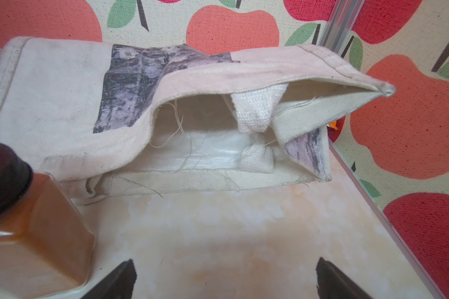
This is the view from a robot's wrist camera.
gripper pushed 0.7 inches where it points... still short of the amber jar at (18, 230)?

No

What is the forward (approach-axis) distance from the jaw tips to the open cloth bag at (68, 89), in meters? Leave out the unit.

0.164

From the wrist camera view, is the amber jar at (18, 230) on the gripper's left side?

Yes

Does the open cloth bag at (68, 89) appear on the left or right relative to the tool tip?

left

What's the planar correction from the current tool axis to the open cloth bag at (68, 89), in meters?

0.178 left, 0.063 up

